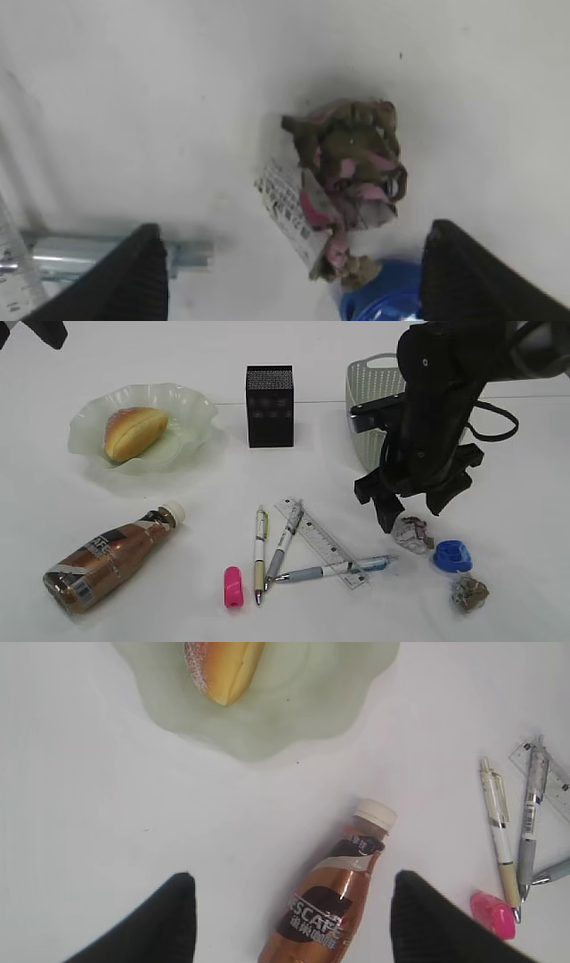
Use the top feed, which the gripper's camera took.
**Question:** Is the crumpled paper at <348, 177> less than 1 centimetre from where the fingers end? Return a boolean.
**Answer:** False

